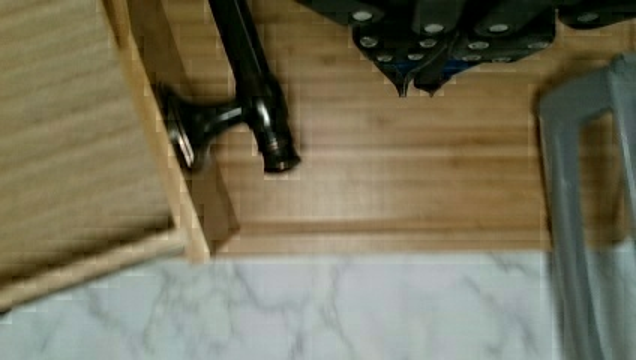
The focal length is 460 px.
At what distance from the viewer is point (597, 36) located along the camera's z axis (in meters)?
0.338

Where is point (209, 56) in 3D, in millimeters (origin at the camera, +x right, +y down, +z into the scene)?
(-84, -86, 336)

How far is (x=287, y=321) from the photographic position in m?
0.359

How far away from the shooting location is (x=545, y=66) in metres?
0.338

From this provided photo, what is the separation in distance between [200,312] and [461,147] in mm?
234

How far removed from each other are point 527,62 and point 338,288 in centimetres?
21.9

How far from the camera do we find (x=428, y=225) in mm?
337

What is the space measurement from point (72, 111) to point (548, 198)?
0.349 metres

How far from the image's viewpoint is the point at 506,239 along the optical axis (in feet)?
1.100

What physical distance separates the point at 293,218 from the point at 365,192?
56 millimetres

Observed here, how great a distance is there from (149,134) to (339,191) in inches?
5.63

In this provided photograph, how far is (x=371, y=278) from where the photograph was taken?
1.169 ft

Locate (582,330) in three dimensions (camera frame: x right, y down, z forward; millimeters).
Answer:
(172, 104, 310)

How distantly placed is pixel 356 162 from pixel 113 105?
0.597 feet

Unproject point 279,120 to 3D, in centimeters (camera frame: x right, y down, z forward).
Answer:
(-2.7, -3.3, 27.7)

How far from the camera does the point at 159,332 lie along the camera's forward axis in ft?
1.183

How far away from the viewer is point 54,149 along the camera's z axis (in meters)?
0.339

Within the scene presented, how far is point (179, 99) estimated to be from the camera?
263mm
